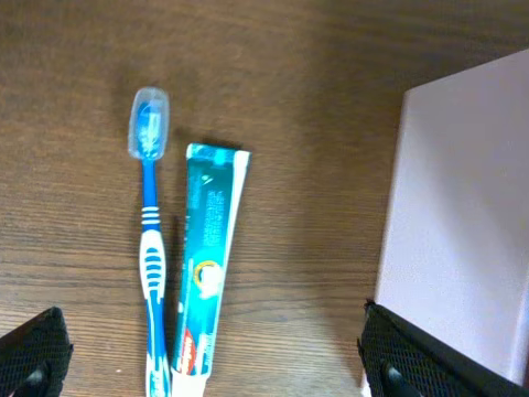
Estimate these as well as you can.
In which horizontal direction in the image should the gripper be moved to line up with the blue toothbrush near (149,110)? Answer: left
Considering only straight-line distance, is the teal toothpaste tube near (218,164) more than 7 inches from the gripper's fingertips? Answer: no
